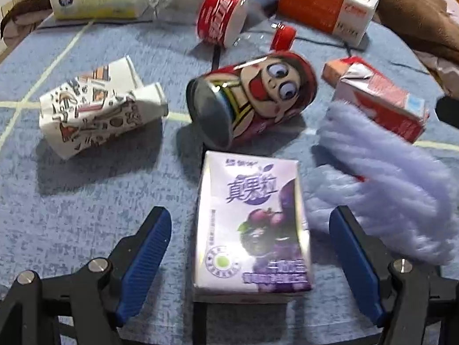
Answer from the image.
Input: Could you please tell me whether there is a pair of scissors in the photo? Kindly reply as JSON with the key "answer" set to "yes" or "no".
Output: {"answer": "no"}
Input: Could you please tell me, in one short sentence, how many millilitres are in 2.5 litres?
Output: There are 2,500 millilitres in 2.5 litres.
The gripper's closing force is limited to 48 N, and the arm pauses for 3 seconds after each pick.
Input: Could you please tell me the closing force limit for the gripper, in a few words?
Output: 48 N
Input: Before I go further, how long is the red cartoon can at pixel [253, 100]? Tell me briefly.
Output: Roughly 0.091 m at its longest.
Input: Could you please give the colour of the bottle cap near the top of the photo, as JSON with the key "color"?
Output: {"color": "red"}
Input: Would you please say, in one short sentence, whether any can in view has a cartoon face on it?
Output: Yes, one can has a cartoon face on it.
